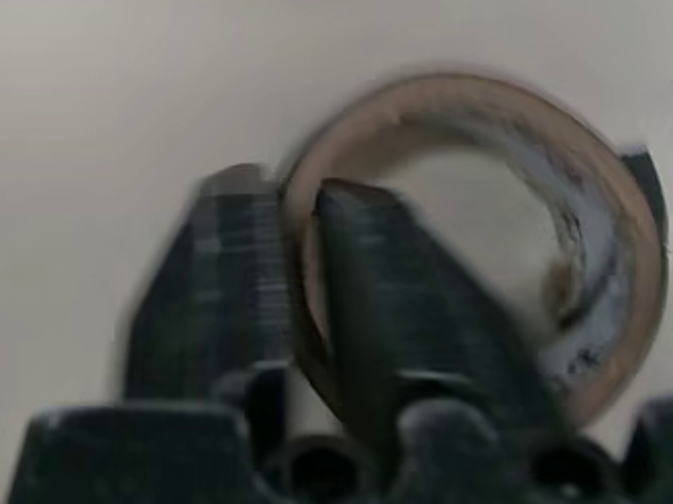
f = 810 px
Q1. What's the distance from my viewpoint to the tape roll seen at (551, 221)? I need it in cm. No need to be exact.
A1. 11 centimetres

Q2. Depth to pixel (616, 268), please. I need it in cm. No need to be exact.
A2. 11 centimetres

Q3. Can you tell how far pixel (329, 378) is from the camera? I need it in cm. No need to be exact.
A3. 10 centimetres

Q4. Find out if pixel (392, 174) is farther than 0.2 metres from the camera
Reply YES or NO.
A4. NO

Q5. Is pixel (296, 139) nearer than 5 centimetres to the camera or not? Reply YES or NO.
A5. NO

